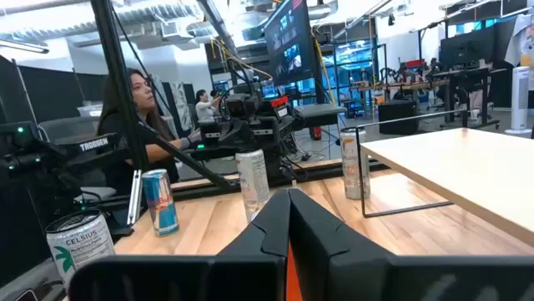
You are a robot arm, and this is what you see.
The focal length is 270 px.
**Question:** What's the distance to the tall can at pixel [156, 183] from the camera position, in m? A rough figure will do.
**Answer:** 0.54

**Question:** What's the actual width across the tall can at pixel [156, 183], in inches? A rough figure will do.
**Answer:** 2

